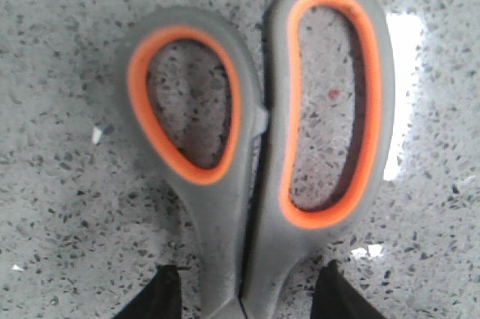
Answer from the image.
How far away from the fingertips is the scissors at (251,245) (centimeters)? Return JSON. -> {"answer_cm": 1.5}
